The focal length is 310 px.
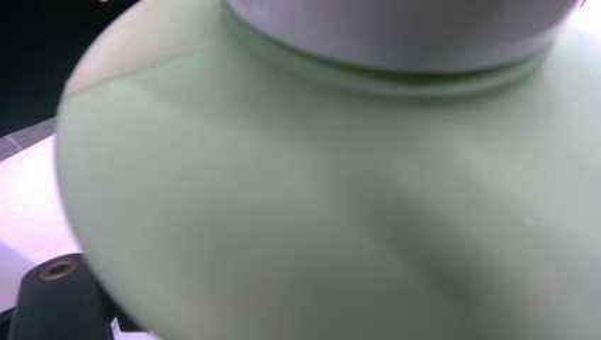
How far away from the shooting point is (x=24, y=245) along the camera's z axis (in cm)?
30.3

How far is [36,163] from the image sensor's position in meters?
0.367

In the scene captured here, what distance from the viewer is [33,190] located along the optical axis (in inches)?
13.52

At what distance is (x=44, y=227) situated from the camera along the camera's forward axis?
0.317m

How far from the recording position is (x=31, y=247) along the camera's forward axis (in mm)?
303

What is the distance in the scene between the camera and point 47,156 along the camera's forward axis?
1.231 ft

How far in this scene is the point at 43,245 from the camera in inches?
11.96

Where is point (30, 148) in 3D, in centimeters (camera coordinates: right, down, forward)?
(-33.7, -2.8, 38.2)

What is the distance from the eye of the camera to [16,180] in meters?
0.350

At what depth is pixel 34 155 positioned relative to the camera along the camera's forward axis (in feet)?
1.229
